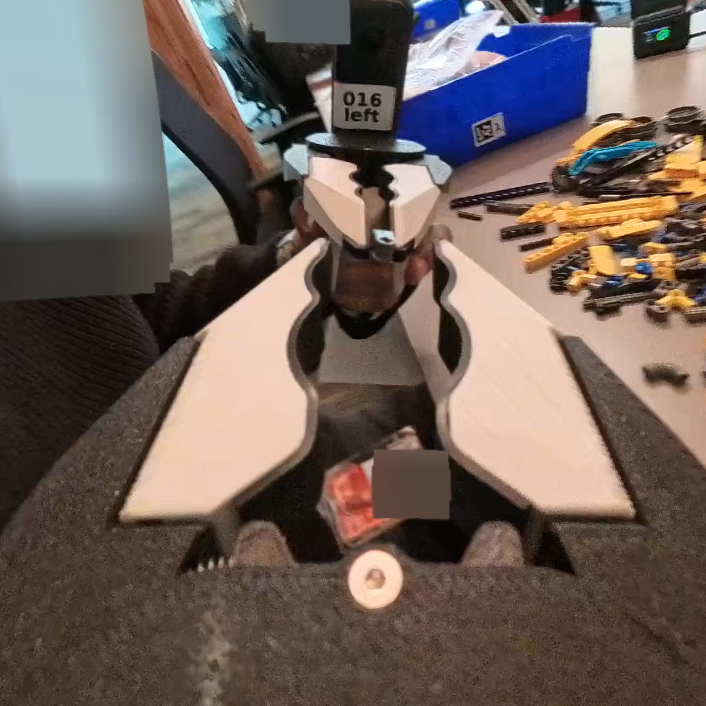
Let me know the depth of the surface at (645,168).
0.385 metres
Let me know the depth of the surface at (351,497).
0.264 metres
Let me know the depth of the surface at (614,315).
0.282 metres
Let me know the depth of the surface at (267,284).
0.111 metres
